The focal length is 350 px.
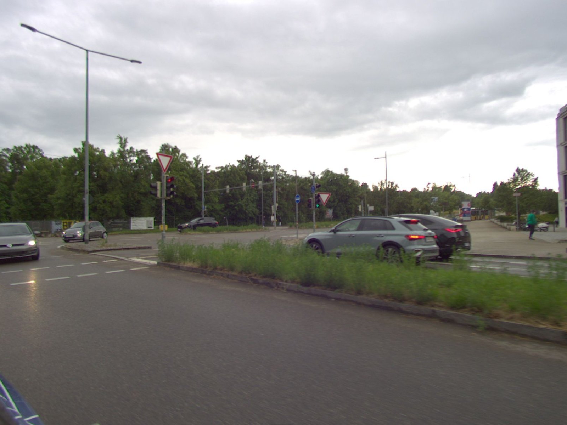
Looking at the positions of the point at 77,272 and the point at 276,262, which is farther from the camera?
the point at 77,272

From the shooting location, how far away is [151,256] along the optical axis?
534 inches

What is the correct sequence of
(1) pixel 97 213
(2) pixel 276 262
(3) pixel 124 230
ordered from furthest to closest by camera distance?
(3) pixel 124 230, (1) pixel 97 213, (2) pixel 276 262

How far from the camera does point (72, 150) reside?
47088 mm

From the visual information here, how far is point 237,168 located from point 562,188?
178 ft

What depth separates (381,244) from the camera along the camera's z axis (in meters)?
8.91

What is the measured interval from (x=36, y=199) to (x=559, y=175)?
81860 mm

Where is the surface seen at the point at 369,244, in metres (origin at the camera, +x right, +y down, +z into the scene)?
(2.41, 0.87, 9.92)

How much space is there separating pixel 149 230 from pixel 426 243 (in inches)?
1922

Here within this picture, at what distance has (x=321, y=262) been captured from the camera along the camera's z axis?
7.95 m

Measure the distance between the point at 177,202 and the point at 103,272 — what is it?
145ft

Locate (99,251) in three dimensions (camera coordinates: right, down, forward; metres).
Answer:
(-8.23, 1.69, 15.80)

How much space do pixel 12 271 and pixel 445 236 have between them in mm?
13508

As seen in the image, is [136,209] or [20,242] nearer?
[20,242]

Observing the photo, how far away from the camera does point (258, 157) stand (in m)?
72.4

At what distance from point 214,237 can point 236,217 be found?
107 feet

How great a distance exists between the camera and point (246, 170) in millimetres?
70054

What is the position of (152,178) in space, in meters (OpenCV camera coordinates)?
(-21.19, -5.33, 57.13)

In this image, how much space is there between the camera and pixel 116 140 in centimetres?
5199

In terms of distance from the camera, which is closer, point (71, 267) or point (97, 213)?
point (71, 267)

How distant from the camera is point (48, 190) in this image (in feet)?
196

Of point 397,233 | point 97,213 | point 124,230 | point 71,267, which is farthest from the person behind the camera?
point 124,230

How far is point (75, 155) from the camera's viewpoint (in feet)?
155
